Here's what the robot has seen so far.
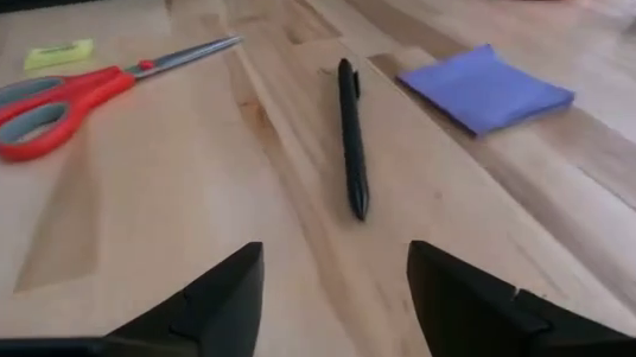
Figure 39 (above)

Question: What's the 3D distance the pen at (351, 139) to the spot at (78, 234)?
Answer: 0.135 metres

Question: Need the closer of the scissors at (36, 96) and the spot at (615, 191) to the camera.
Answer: the spot at (615, 191)

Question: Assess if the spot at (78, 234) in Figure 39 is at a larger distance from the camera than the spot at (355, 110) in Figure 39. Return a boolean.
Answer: false

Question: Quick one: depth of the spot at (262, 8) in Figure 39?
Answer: 0.363 metres

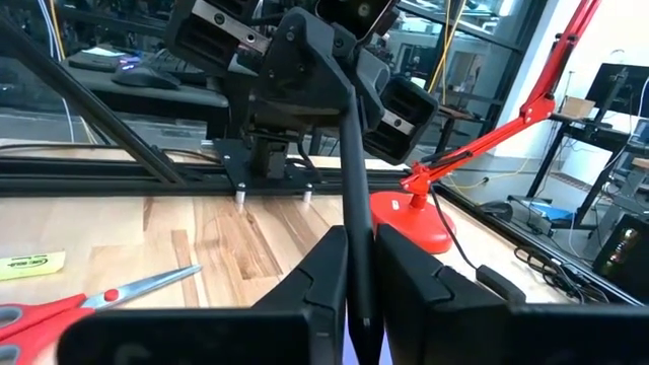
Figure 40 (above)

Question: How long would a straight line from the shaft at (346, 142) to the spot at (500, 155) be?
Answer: 6.026 metres

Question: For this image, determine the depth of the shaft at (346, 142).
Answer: 0.126 metres

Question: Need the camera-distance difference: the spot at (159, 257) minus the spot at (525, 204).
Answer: -2.914 metres

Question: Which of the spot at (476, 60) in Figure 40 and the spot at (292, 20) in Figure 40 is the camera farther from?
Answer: the spot at (476, 60) in Figure 40

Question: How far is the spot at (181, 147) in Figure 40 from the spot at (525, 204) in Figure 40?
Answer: 3.459 metres

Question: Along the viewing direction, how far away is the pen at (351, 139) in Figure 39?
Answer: 0.201 metres

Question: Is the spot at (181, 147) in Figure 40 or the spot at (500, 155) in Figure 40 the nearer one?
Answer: the spot at (181, 147) in Figure 40

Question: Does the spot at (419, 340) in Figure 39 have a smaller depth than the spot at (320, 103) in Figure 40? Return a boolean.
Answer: true

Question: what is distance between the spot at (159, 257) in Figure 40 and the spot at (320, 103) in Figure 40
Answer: 0.264 metres

